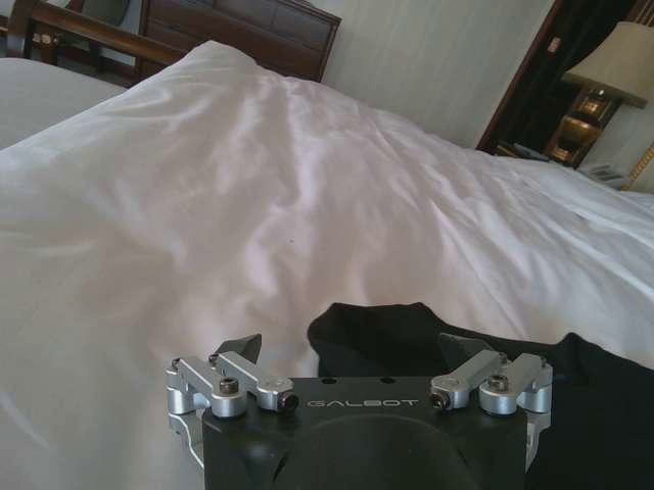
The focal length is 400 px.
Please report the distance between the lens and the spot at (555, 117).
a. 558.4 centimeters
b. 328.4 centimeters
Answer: b
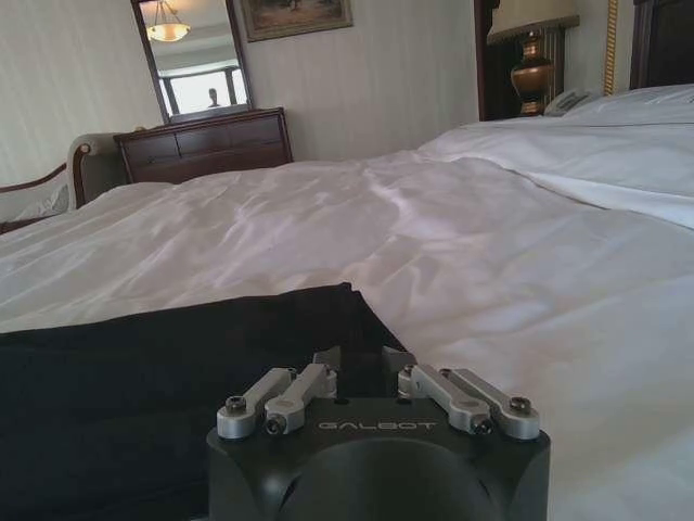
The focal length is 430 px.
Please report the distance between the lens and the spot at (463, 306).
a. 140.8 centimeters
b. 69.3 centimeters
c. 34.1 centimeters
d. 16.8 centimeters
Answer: c
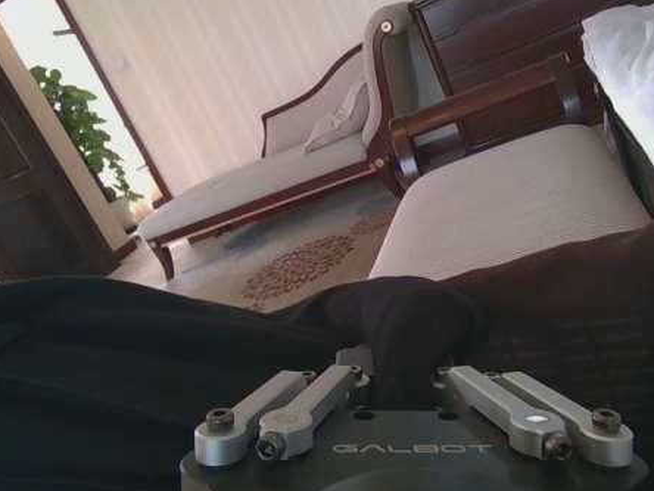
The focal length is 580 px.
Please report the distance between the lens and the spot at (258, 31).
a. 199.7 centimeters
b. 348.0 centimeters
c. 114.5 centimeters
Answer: b
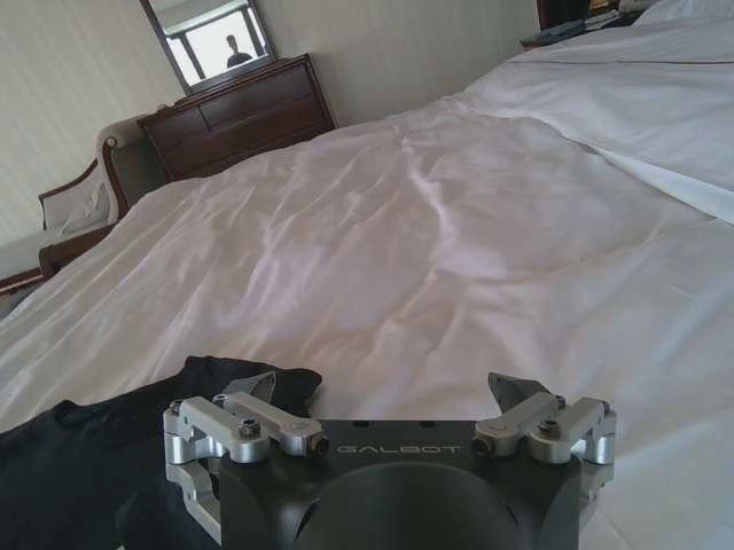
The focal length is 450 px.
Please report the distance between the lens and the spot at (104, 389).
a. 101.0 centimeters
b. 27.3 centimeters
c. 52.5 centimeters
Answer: c
